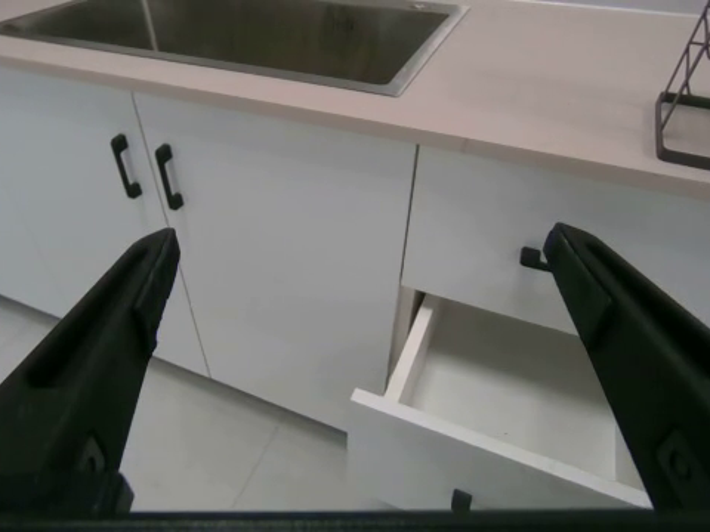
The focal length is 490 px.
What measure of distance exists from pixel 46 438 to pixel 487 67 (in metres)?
0.662

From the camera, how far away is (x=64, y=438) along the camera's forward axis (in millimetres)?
70

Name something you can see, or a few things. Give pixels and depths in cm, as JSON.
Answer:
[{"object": "cabinet doors", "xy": [275, 251], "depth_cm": 67.7}]

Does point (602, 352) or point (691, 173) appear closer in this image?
point (602, 352)

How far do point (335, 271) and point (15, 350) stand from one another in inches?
35.57

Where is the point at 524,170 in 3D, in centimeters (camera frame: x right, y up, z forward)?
(16.6, 9.4, 48.4)

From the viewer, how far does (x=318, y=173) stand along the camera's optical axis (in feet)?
1.872

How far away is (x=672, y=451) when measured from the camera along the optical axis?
3.37 inches

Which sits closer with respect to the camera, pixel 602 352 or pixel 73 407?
pixel 73 407

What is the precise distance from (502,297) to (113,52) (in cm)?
60.3

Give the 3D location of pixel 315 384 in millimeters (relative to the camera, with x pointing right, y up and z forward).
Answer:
(-71, -211, 844)

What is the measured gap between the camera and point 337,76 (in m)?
0.893

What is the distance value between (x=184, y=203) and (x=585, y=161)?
511 millimetres

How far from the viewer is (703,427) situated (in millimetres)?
78

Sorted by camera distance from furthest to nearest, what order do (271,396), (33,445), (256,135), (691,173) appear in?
(271,396) → (256,135) → (691,173) → (33,445)

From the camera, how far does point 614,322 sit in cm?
10.6

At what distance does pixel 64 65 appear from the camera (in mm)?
590

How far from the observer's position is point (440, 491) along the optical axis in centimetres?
55.0
